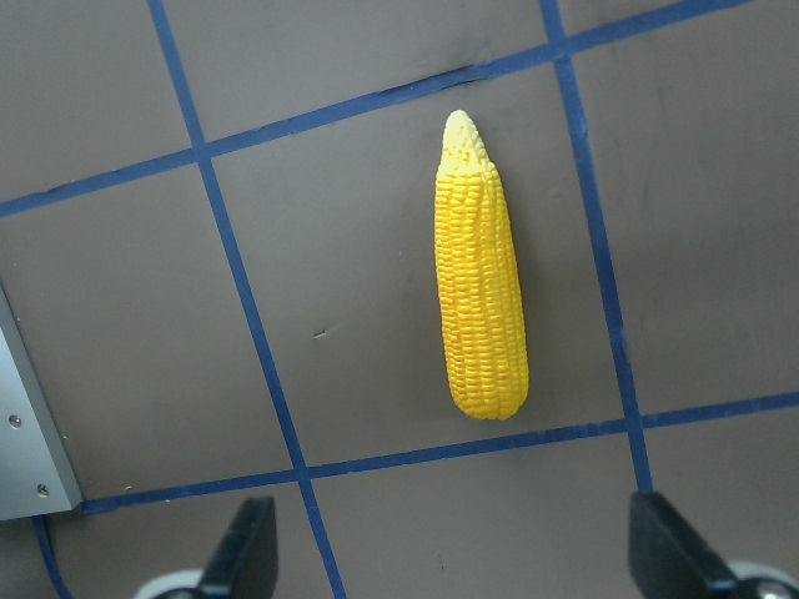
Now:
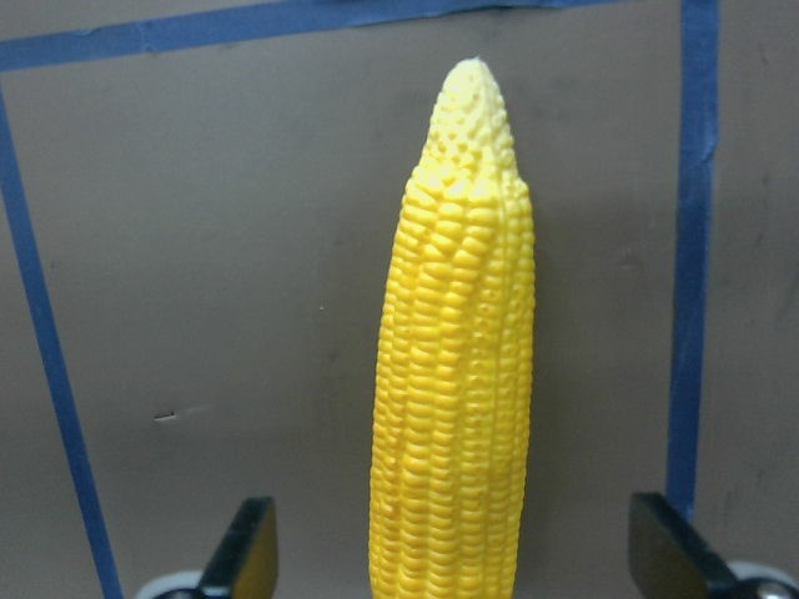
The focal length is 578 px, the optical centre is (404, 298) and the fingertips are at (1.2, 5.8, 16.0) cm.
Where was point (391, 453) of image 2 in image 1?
[451, 308]
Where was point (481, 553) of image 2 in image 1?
[505, 352]
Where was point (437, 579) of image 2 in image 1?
[484, 368]
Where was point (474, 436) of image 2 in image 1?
[490, 289]
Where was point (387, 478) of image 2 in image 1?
[451, 321]
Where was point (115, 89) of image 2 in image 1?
[275, 155]
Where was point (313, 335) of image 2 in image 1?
[398, 269]
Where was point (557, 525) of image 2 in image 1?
[551, 353]
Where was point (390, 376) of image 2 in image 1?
[443, 268]
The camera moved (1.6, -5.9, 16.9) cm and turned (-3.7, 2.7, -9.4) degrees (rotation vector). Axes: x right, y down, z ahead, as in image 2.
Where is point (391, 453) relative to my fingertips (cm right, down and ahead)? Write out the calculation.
Same point in image 1: (451, 308)
Lens distortion: small
With the camera's turn undone = (451, 308) rotated by (3.7, -2.7, 9.4) degrees = (425, 276)
Disparity in y = 276 − 453 = -177 px
Pixels from centre = 276 − 298 = -22 px
Depth = (focal length × move down − pixels from centre × move ahead) / disparity = (578 × (-5.9) − (-22) × 16.9) / (-177) = (-3410.2 − (-371.8)) / (-177) = -3038.4 / (-177) = 17.2 cm
Right of the camera = (x − centre x) × depth / focal length = (391 − 404) × 17.2 / 578 = -0.4 cm
Down from the camera = (y − centre y) × depth / focal length = (453 − 298) × 17.2 / 578 = 4.6 cm
Offset = (right, down, depth) − fingertips = (-0.4, 4.6, 17.2) − (1.2, 5.8, 16.0) = (-1.6, -1.2, 1.2) cm
Would the fingertips close on that exact spot? maybe
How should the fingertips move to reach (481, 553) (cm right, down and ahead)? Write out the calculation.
Same point in image 1: (505, 352)
Lens distortion: small
With the camera's turn undone = (505, 352) rotated by (3.7, -2.7, 9.4) degrees = (470, 328)
Disparity in y = 328 − 553 = -225 px
Pixels from centre = 328 − 298 = 30 px
Depth = (focal length × move down − pixels from centre × move ahead) / disparity = (578 × (-5.9) − 30 × 16.9) / (-225) = (-3410.2 − 507) / (-225) = -3917.2 / (-225) = 17.4 cm
Right of the camera = (x − centre x) × depth / focal length = (481 − 404) × 17.4 / 578 = 2.3 cm
Down from the camera = (y − centre y) × depth / focal length = (553 − 298) × 17.4 / 578 = 7.7 cm
Offset = (right, down, depth) − fingertips = (2.3, 7.7, 17.4) − (1.2, 5.8, 16.0) = (1.1, 1.9, 1.4) cm
Would the fingertips close on that exact spot? no
